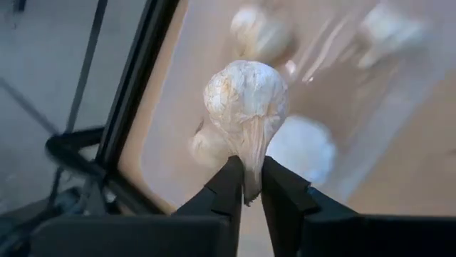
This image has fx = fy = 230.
Tell me the sideways offset of the whitish garlic bulb @ 261,34 relative to the end effector. Report lengths in cm. Tell me briefly. Maybe 1.7 cm right.
To center the gripper's aim on the whitish garlic bulb @ 261,34, which vertical direction in the camera picture? Tell me briefly. I'd say up.
